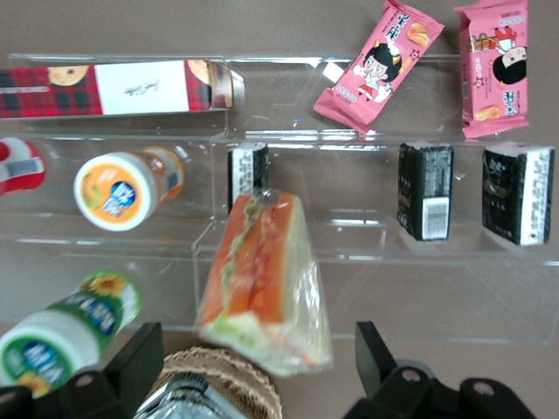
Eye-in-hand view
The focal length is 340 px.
With focus locked on the sandwich, does the pink bars sit in front of the focus or behind the focus?
(1) behind the focus (2) in front of the focus

(1) behind the focus

Would shifting the pink bars a little to the left in the picture bring it closer to the sandwich there?
(1) yes (2) no

(1) yes

Would the camera flash's light be stronger by the time it reached the pink bars than at the sandwich?
(1) no (2) yes

(1) no

If the image were mistakenly rotated 180 degrees, which side of centre would the pink bars land on, right or left?
(1) left (2) right

(1) left

